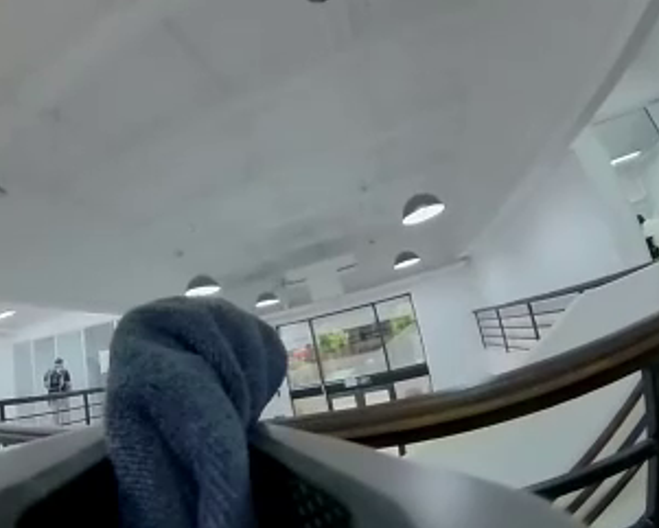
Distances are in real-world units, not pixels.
Could you work out the distance between point (340, 395) and point (316, 266)?
=> about 3.56 m
checking depth order, point (316, 266) or point (84, 112) nearer the camera?
=> point (84, 112)
Which one is closer to the lens, point (99, 108) or point (114, 244), in this image?
=> point (99, 108)
Which one is more distant from the lens: point (42, 272) or point (340, 395)?
=> point (340, 395)
Give me the range from the camera to point (185, 244).
=> about 5.40 m
Estimate the true distance between point (185, 244) and point (42, 272).
=> about 2.62 m
